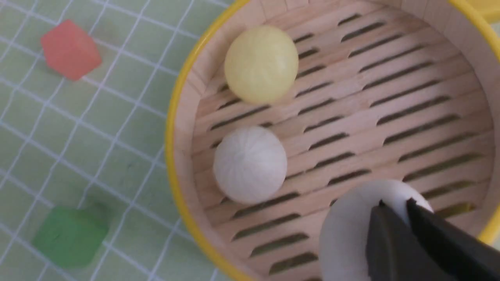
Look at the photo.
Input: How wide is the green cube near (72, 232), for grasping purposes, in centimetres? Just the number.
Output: 5.5
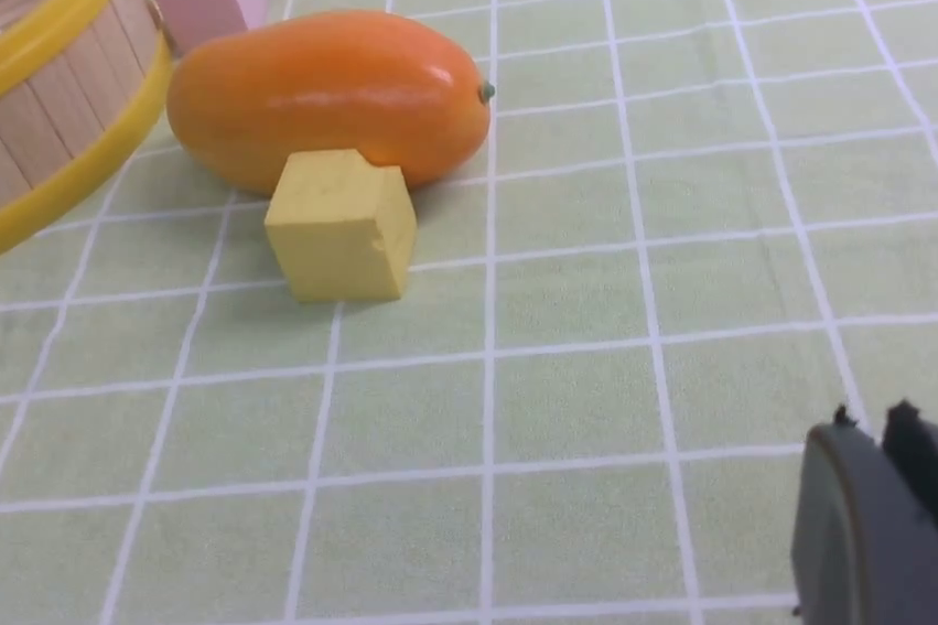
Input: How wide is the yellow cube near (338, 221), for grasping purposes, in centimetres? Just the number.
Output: 5.1
